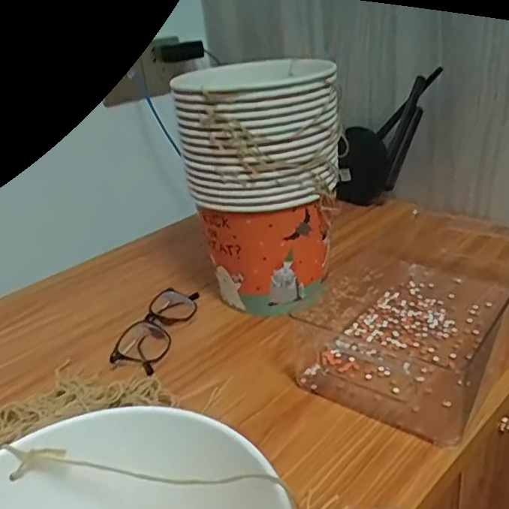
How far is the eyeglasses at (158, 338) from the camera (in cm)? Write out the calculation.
Opposite edges: (170, 287), (117, 363)
Physical span ≈ 10.1 cm
Span in pixels = √((170 - 117)² + (363 - 287)²) = 93 px
Focal length ≈ 530 px
Depth = focal length × physical span / span in pixels = 530 × 10.1 / 93 = 57.6 cm
